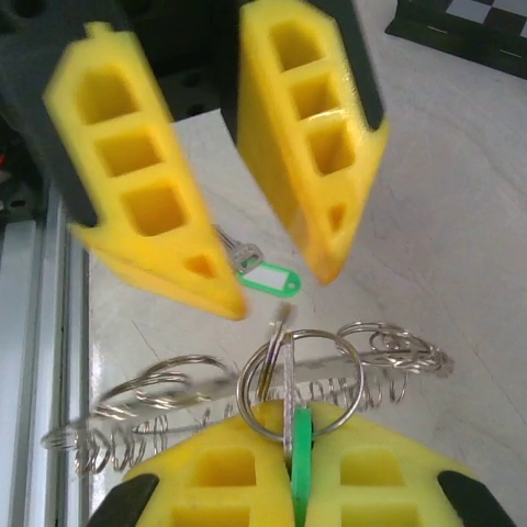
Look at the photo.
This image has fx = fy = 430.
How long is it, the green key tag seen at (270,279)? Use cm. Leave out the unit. 3.9
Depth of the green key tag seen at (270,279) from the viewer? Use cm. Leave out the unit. 31.5
